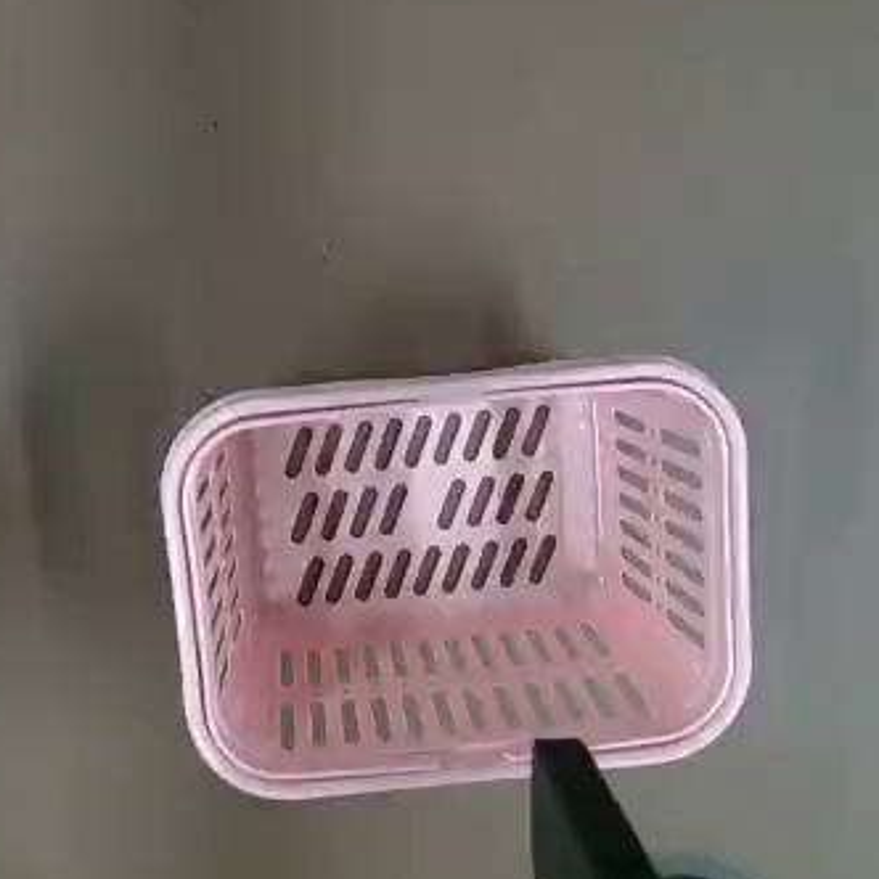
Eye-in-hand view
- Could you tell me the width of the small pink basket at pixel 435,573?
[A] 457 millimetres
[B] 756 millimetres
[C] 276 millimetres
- [C] 276 millimetres
